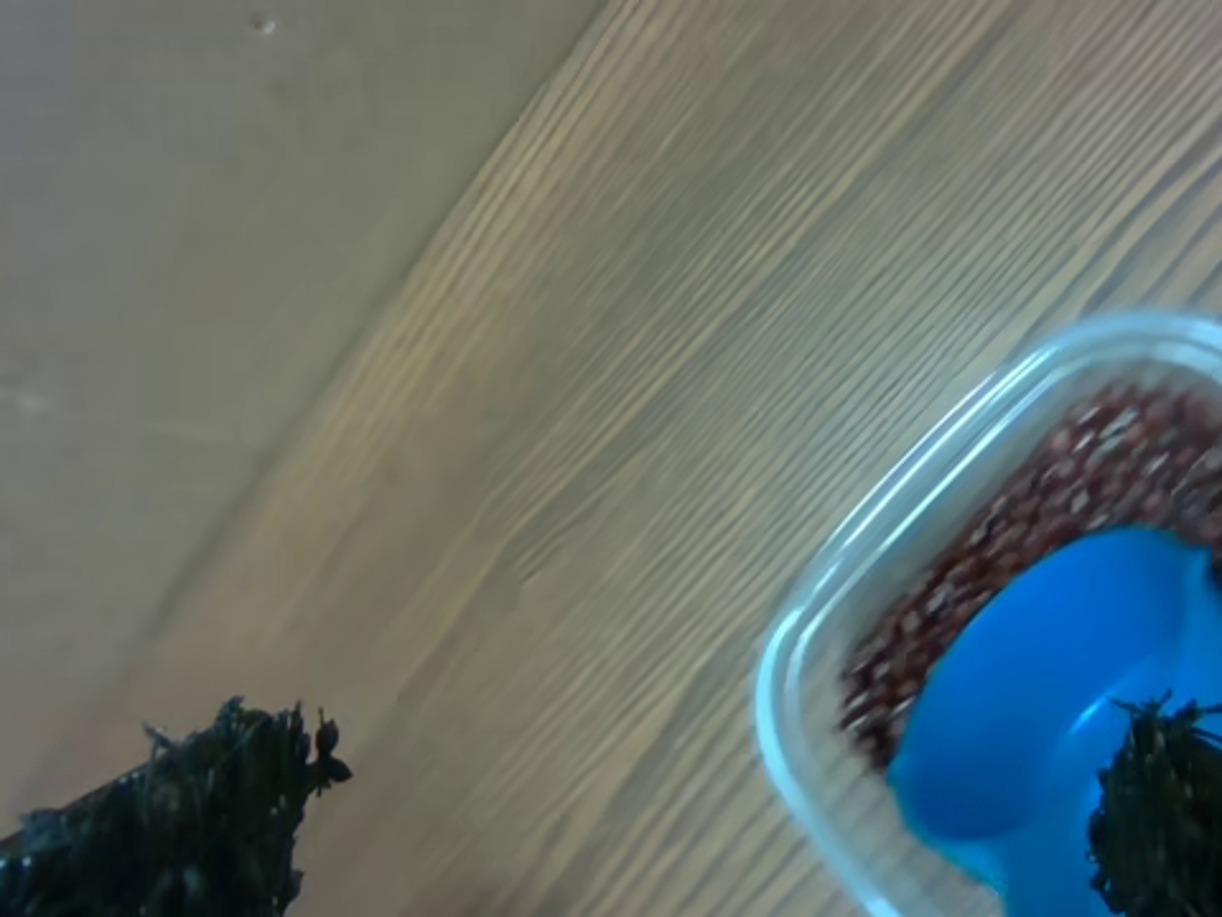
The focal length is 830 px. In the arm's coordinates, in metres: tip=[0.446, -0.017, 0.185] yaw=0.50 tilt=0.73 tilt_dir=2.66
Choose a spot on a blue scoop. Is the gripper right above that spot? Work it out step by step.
Blue scoop: pixel (1116, 625)
Spot straight below the gripper: (939, 667)
Gap right in the image ≈ 0.041 m
Gap up in the image ≈ 0.012 m
Image right, in the arm's axes = (cos(yaw), sin(yaw)) = (cos(0.50), sin(0.50)) = (0.878, 0.479)
Image up, in the arm's axes = (-sin(yaw), cos(yaw)) = (-0.479, 0.878)
Move = gap right × image right + gap up × image up = 0.041 × (0.878, 0.479) + 0.012 × (-0.479, 0.878) = (0.030, 0.030) m
Target = tip + move = (0.446, -0.017) + (0.030, 0.030) = (0.476, 0.013) m
Distance to move = √(0.030² + 0.030²) = 0.042 m
Lined up (within 0.02 m)? 0.042 ≥ 0.02, so no
